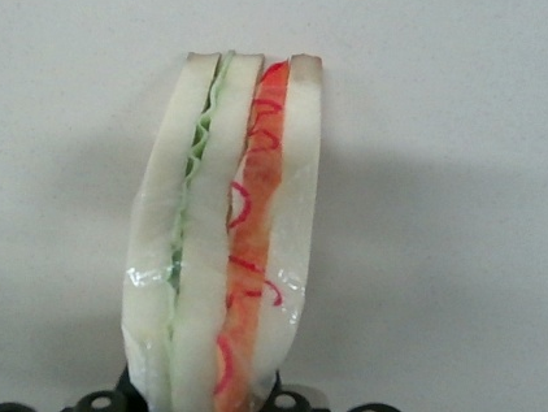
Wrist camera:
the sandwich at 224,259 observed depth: 0.119 meters
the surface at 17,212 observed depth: 0.185 meters
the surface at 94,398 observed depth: 0.116 meters
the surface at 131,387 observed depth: 0.124 meters
